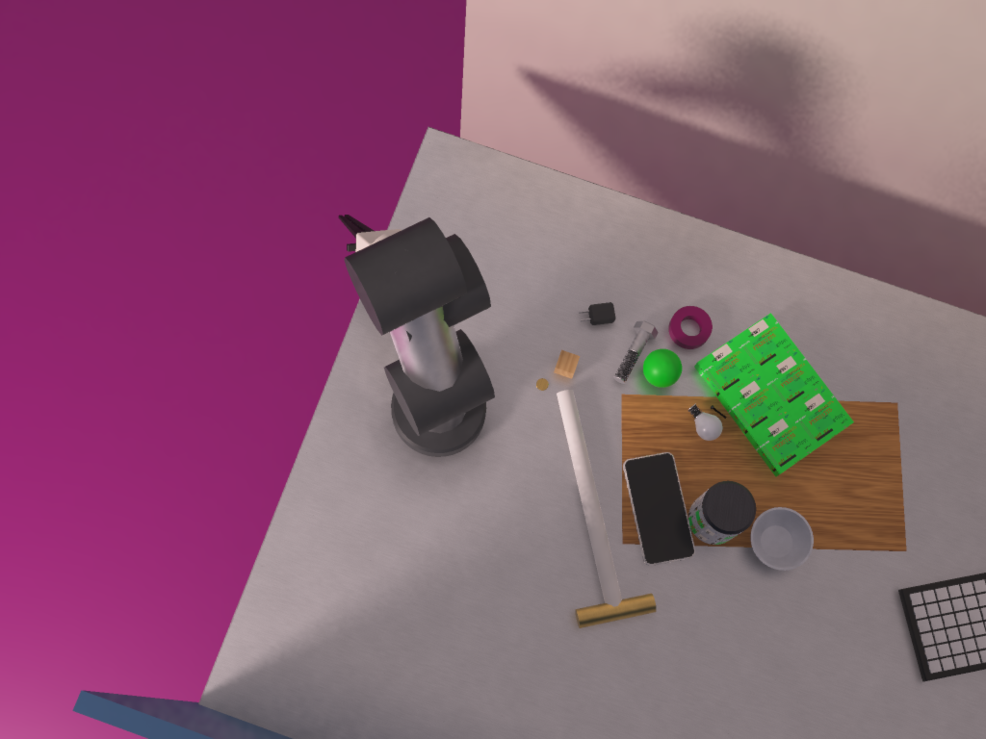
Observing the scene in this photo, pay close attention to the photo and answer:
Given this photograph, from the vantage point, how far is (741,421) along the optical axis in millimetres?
1925

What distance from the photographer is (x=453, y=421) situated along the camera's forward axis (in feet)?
6.05

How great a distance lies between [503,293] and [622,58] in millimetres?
423

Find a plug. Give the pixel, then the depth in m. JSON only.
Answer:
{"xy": [600, 314], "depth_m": 1.963}

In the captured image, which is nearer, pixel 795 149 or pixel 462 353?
pixel 462 353

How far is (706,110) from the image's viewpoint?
2130 mm

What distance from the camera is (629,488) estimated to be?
75.12 inches

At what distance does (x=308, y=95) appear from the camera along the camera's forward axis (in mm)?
2784

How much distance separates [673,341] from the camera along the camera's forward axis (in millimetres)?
1976

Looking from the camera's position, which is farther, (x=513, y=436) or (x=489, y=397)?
(x=513, y=436)

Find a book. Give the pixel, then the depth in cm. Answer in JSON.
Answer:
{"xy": [773, 394], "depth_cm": 193.7}

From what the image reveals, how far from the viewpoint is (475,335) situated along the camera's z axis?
196.7 centimetres

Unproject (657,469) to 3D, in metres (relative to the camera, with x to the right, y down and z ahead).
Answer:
(0.237, 0.144, 1.917)

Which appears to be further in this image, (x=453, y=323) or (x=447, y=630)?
(x=447, y=630)

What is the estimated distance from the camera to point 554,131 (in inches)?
93.86

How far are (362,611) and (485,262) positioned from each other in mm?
547

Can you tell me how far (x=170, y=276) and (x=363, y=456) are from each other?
3.078ft

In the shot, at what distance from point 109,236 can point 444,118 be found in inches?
28.63

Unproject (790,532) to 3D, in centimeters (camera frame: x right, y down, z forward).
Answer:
(42.6, 23.4, 190.5)
